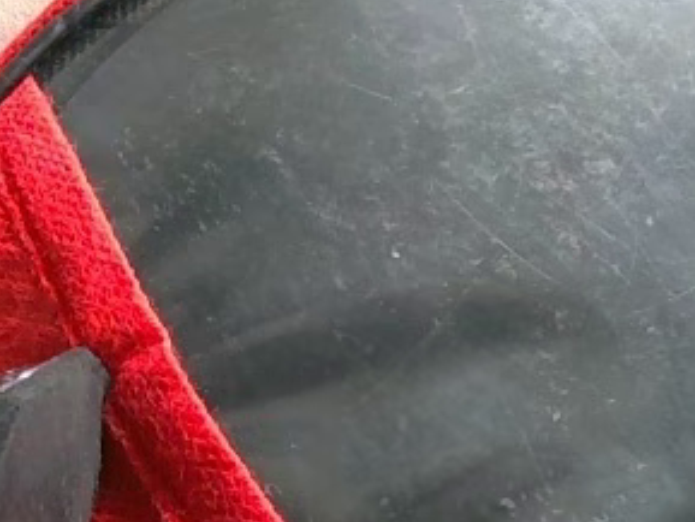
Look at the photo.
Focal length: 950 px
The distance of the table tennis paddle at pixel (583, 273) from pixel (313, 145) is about 1.3in.
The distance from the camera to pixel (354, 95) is 4.5in.
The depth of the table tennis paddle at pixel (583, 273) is 4.2in.
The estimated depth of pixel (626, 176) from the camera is 4.5in.
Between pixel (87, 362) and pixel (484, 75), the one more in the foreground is pixel (87, 362).
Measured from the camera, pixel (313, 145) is 4.4in away.
